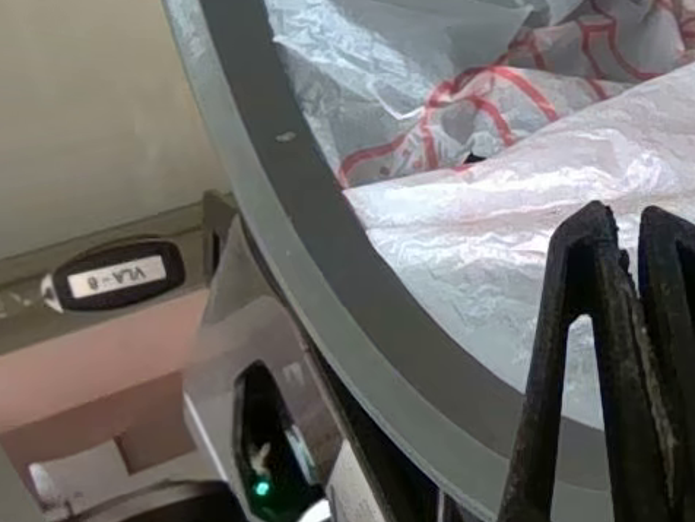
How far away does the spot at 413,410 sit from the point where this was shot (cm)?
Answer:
21.2
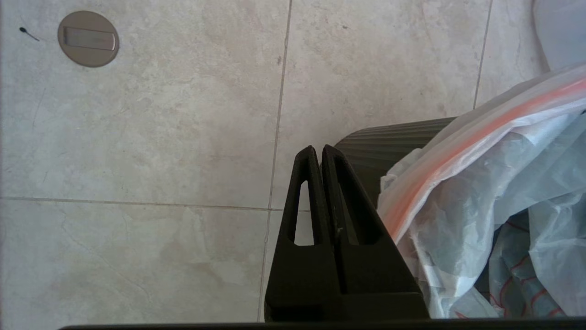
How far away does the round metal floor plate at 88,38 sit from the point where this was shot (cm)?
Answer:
33.3
